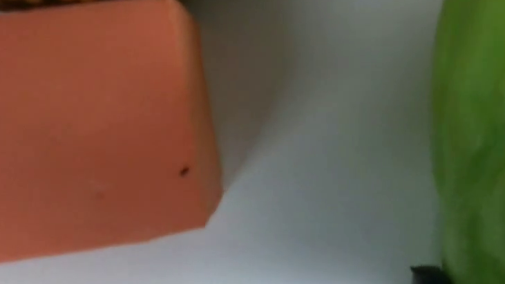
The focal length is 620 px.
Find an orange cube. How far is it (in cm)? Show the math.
Pixel: (69, 124)
Edges: (51, 7), (87, 249)
Size in pixels = √((87 − 51)² + (249 − 7)²) = 245 px
Actual size ≈ 3.3 cm
Distance = focal length × actual size ÷ size in pixels = 620 × 3.3 ÷ 245 = 8.4 cm
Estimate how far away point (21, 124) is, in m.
0.08
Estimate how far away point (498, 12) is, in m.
0.08
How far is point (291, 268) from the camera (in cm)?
12.9
